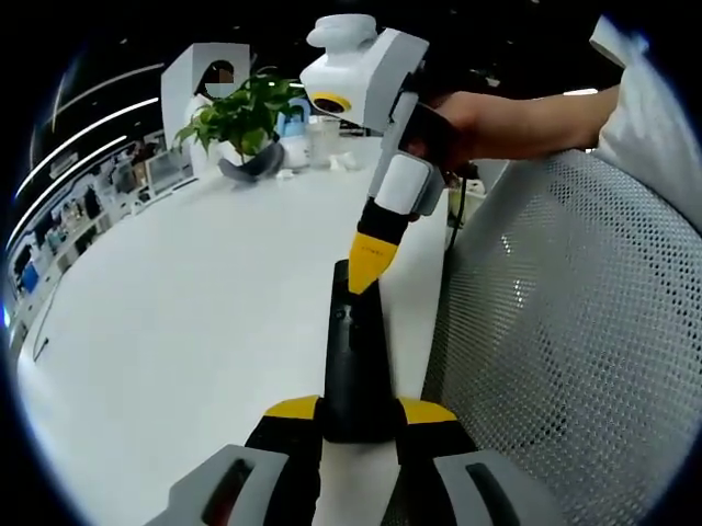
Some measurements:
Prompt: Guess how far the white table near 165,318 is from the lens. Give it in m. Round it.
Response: 0.17 metres

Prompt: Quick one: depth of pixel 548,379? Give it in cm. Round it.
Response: 8 centimetres

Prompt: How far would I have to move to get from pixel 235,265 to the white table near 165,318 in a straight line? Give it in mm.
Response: 100 millimetres

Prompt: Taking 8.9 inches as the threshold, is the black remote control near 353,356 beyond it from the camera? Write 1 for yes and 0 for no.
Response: 0

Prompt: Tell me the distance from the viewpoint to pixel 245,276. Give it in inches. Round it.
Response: 8 inches

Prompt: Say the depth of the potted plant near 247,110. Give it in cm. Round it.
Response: 39 centimetres

